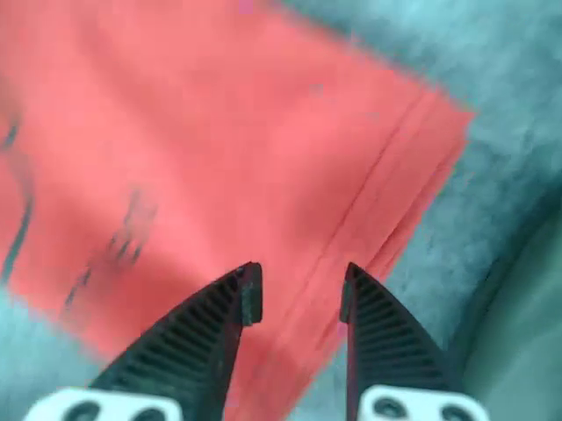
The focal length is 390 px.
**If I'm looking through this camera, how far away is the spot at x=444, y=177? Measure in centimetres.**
Depth: 16.8cm.

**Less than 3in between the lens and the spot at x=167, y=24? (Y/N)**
N

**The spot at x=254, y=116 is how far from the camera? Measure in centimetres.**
15.8cm from the camera.

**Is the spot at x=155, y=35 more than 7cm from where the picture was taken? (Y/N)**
Y

